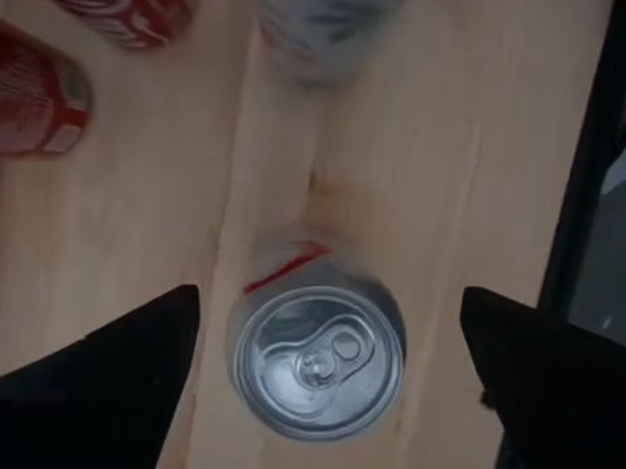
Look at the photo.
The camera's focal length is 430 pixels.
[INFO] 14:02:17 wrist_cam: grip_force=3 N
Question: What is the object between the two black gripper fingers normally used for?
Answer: Holding a drink

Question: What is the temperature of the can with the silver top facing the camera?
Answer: Can't tell from the photo

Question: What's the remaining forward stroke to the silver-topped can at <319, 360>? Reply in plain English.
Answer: About 0.018m, forward only.

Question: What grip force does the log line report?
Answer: The log line reports a grip force of 3 N.

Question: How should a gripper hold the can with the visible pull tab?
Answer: Gently by its sides, without crushing it

